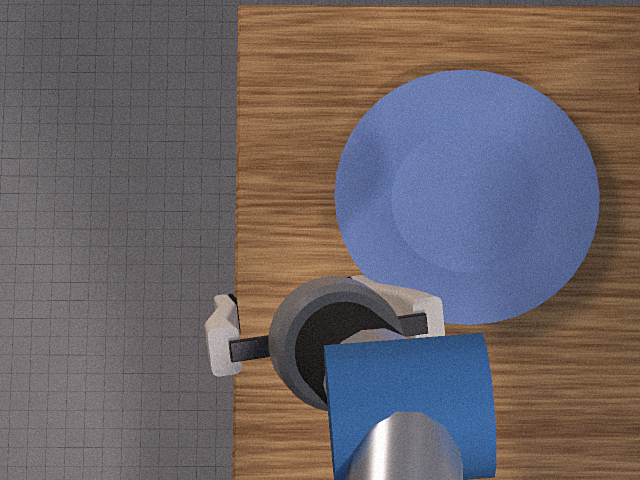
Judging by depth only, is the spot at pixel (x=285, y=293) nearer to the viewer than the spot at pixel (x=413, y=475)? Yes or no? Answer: No.
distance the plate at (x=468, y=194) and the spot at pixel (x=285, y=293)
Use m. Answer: 0.14 m.
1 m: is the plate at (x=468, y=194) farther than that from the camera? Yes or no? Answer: Yes.
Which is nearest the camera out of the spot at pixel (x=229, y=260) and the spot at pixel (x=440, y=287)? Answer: The spot at pixel (x=440, y=287).
